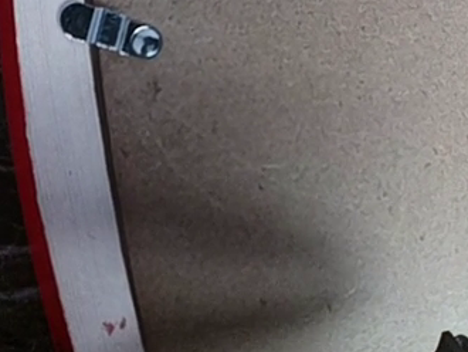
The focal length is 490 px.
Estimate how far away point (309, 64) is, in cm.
12.9
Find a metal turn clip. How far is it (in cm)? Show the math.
Location: (99, 27)
Edges: (60, 15), (162, 45)
Size in pixels = sqrt((162 - 60)**2 + (45 - 15)**2) = 106 px
True size ~ 2.6 cm
Distance from the camera = focal length * true size / size in pixels = 490 * 2.6 / 106 = 12.0 cm
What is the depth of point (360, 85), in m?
0.13
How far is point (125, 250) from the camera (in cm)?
11.0
